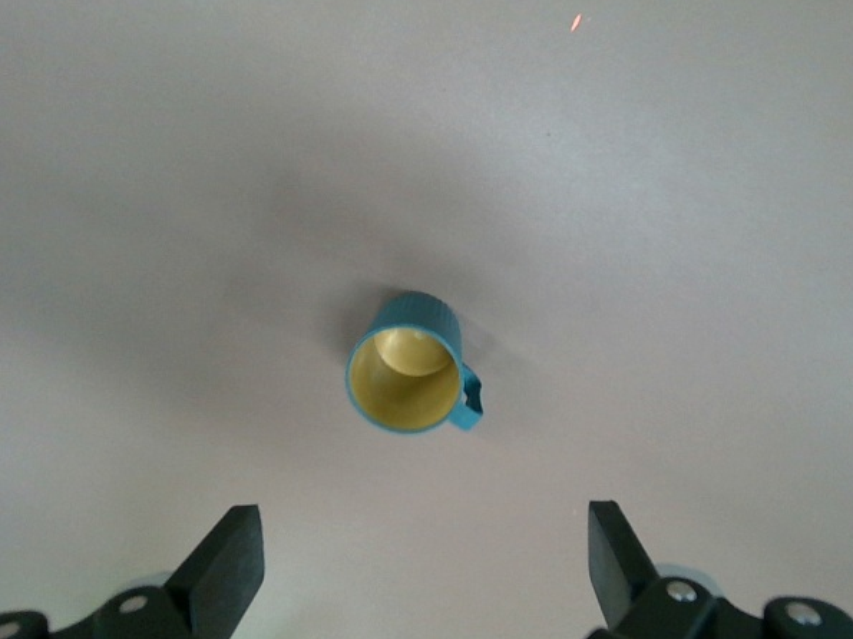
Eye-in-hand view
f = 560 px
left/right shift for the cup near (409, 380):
left by 1.2 inches
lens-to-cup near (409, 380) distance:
18.3 inches
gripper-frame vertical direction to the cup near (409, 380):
down
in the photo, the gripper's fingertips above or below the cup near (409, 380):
below
